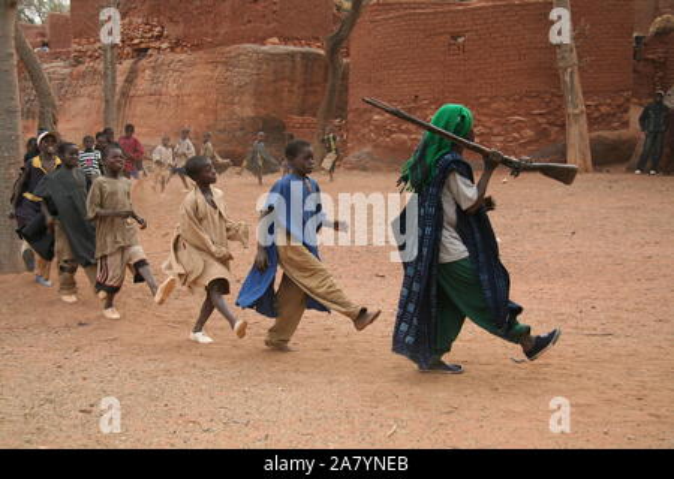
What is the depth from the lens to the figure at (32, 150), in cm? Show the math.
Edges: (31, 137), (25, 163)
Actual size across the view ≈ 26.6 cm
Apparent size = √((31 − 25)² + (163 − 137)²) = 27 px
Focal length ≈ 830 px
Distance = focal length × actual size ÷ apparent size = 830 × 26.6 ÷ 27 = 817.7 cm
